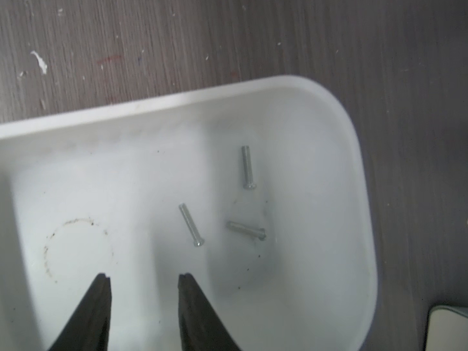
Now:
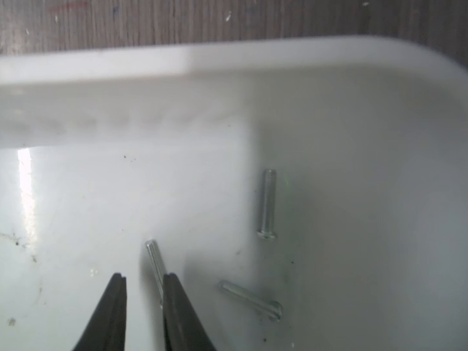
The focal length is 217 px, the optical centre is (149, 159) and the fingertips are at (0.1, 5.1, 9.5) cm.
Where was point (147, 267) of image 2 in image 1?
[182, 222]
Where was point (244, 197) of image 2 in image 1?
[232, 166]
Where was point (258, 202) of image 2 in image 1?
[241, 167]
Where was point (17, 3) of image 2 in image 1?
[75, 59]
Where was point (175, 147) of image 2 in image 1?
[186, 141]
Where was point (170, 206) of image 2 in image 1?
[190, 179]
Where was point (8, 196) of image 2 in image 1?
[82, 191]
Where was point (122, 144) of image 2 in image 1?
[153, 144]
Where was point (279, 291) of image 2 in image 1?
[262, 221]
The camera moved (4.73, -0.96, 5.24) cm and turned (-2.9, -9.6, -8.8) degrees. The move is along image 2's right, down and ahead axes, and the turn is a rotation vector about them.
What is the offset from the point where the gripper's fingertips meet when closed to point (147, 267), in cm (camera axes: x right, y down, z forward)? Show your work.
Match in image 1: (182, 222)
Lens distortion: small
With the camera's turn undone = (182, 222) rotated by (2.9, 9.6, 8.8) degrees = (210, 220)
Parallax in x = 210 − 147 = 63 px
Pixels from centre = 210 − 149 = 61 px
Depth = (focal length × move right − pixels from centre × move ahead) / parallax = (217 × 4.73 − 61 × 5.24) / 63 = (1026.41 − 319.64) / 63 = 706.77 / 63 = 11.2 cm
Right of the camera ≈ -0.1 cm
Down from the camera ≈ 5.2 cm
From the fingertips = (right, down, depth) − fingertips = (-0.1, 5.2, 11.2) − (0.1, 5.1, 9.5) = (-0.2, 0.1, 1.7) cm
Would the fingertips close on that exact spot? no
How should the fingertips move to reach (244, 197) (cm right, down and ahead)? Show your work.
Match in image 1: (232, 166)
Lens distortion: small
With the camera's turn undone = (232, 166) rotated by (2.9, 9.6, 8.8) degrees = (275, 172)
Parallax in x = 275 − 244 = 31 px
Pixels from centre = 275 − 149 = 126 px
Depth = (focal length × move right − pixels from centre × move ahead) / parallax = (217 × 4.73 − 126 × 5.24) / 31 = (1026.41 − 660.24) / 31 = 366.17 / 31 = 11.8 cm
Right of the camera = (x − centre x) × depth / focal length = (244 − 149) × 11.8 / 217 = 5.2 cm
Down from the camera = (y − centre y) × depth / focal length = (197 − 159) × 11.8 / 217 = 2.1 cm
From the fingertips = (right, down, depth) − fingertips = (5.2, 2.1, 11.8) − (0.1, 5.1, 9.5) = (5.1, -3.0, 2.3) cm
Would the fingertips close on that exact spot? no
